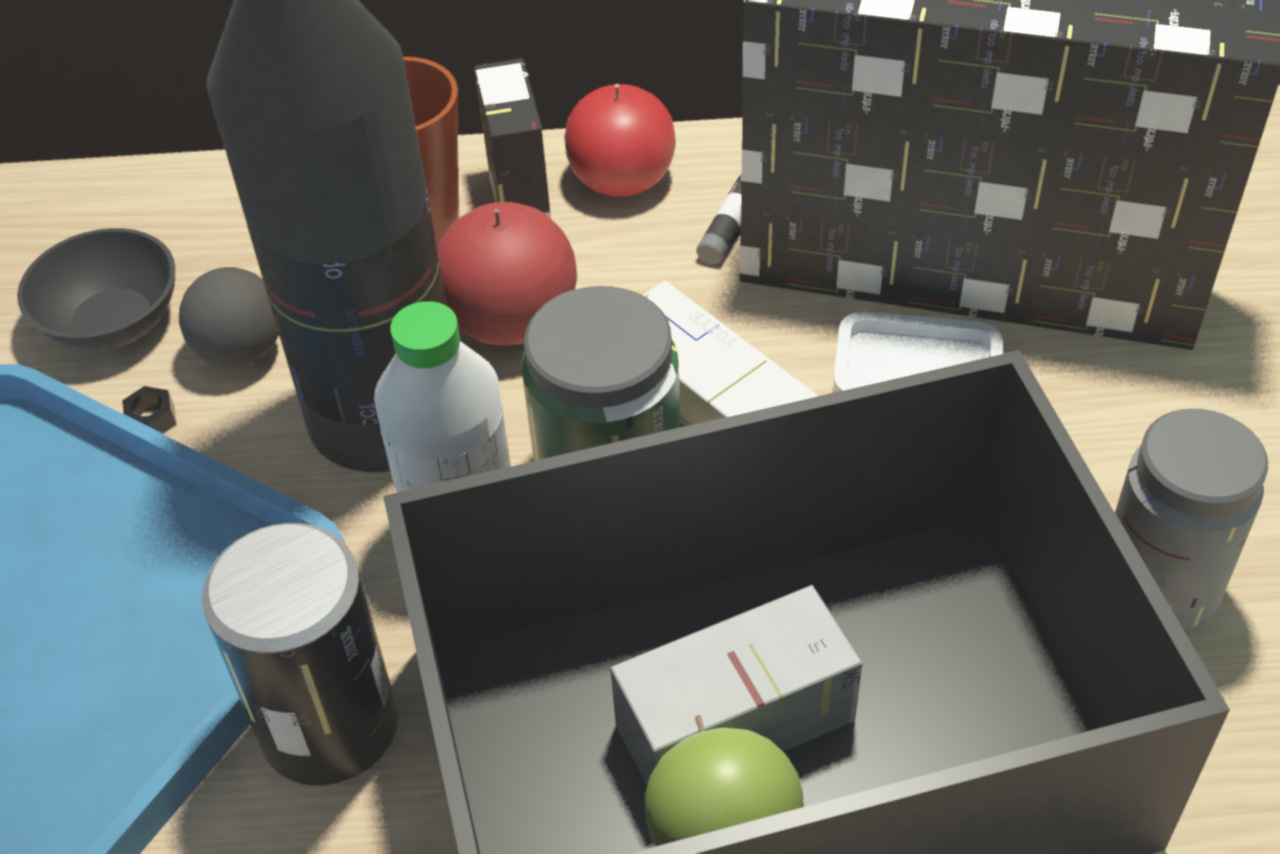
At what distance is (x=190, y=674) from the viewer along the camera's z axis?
79.8cm

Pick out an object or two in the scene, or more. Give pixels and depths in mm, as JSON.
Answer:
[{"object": "jar", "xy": [598, 371], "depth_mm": 785}, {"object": "bottle", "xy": [438, 403], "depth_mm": 753}]

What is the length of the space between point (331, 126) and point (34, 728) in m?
0.324

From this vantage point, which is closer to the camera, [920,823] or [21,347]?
[920,823]

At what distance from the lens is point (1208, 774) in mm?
747

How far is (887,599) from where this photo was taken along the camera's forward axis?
81.2cm

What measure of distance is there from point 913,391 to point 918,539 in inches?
4.47

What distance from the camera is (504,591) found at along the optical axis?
2.565 ft

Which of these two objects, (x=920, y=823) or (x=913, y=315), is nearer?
(x=920, y=823)

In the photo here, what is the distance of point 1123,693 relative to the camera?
0.714 meters

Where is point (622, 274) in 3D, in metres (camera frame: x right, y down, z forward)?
(-0.010, -0.091, 0.974)

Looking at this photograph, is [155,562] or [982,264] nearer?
[155,562]

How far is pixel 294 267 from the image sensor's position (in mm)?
769

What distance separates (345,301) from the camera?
2.567 feet

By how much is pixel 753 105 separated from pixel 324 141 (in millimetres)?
254

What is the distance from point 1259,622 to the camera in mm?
799

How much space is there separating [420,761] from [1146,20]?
49.8cm

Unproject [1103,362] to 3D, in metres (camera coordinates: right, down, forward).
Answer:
(0.259, -0.036, 0.914)
